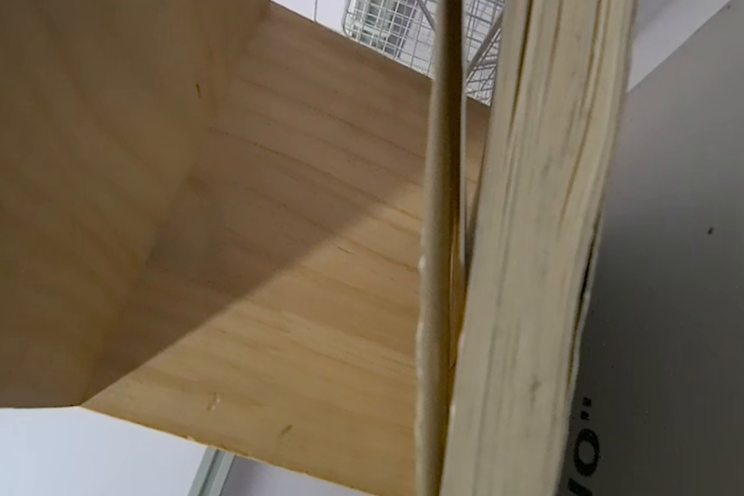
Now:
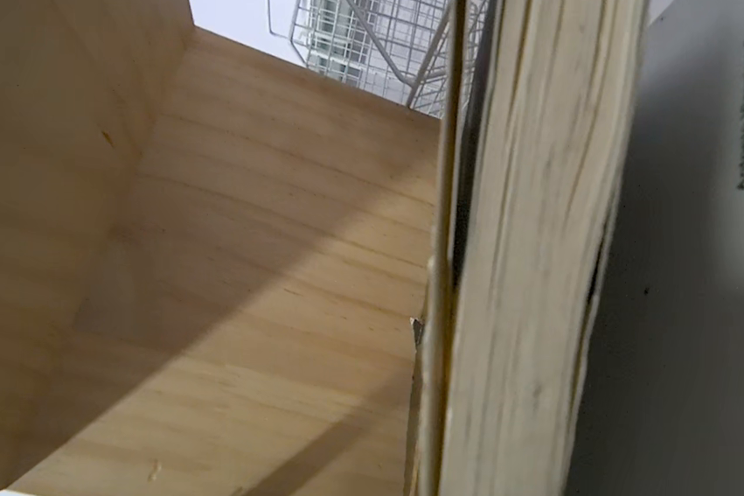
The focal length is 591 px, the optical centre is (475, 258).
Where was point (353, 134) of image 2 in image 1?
[407, 111]
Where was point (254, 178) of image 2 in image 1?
[316, 144]
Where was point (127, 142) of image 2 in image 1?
[209, 97]
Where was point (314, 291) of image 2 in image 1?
[365, 252]
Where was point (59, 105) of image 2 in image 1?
[173, 50]
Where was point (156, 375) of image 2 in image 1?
[219, 315]
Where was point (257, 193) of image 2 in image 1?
[318, 158]
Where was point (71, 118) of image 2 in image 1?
[178, 65]
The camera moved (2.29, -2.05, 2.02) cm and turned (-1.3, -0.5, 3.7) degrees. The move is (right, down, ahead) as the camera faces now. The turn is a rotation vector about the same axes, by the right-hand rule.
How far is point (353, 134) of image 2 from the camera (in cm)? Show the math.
Match in image 1: (407, 111)
Lens distortion: small, but non-square pixels can throw off triangulation
Depth ≈ 29.8 cm
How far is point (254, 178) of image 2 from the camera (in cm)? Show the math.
Match in image 1: (316, 144)
Lens distortion: small
Corrected for the turn = (316, 144) rotated by (1.3, 0.5, -3.7) degrees = (313, 141)
Shift in x = 313 - 254 = 59 px
Pixels from centre = 313 - 475 = -162 px
Depth = (focal length · move right - pixels from centre · move ahead) / shift = (591 · 2.29 - (-162) · 2.02) / 59 = (1353.39 - (-327.24)) / 59 = 1680.63 / 59 = 28.5 cm
